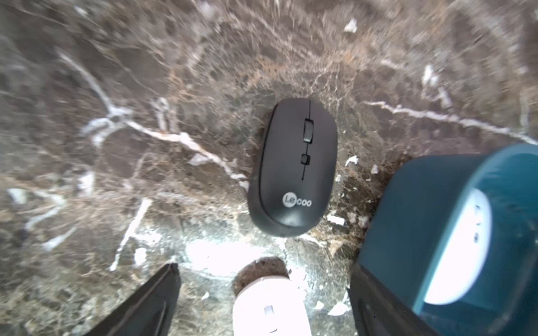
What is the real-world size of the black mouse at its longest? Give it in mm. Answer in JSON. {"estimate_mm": 95}
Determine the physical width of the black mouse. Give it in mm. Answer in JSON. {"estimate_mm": 55}
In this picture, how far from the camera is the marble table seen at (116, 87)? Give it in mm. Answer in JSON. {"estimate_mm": 124}
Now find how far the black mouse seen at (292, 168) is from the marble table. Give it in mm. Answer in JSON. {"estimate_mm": 126}
